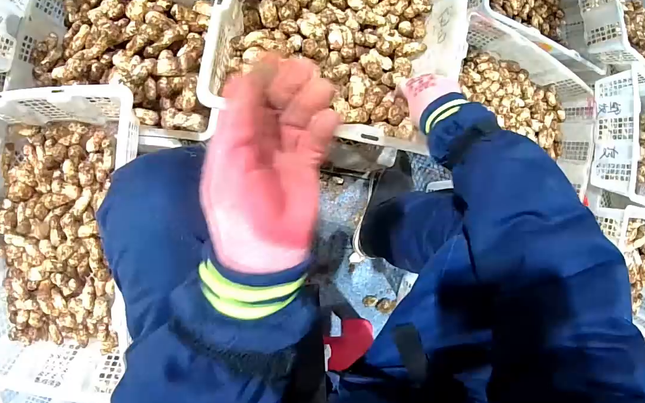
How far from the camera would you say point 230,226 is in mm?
205

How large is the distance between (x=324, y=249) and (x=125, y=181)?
57.3 cm

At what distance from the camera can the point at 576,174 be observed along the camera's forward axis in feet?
2.596

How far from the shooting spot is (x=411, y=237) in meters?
0.581

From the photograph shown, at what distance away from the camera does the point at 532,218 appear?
29.3 centimetres

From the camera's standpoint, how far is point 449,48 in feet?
1.724

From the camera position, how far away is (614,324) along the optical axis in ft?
0.651

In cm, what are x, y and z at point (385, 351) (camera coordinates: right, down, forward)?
(8.1, 19.1, 43.5)

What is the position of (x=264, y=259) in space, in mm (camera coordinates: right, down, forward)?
(-35, 34, 214)

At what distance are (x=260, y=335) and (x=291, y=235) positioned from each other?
65mm

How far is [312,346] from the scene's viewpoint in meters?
0.396

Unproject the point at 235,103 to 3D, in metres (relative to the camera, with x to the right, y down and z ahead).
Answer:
(-0.053, -0.060, 0.213)

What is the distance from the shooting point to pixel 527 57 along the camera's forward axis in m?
0.737

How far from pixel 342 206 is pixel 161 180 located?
554mm

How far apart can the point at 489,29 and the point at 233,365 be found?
84.0 cm

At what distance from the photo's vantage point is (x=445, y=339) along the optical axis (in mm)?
407
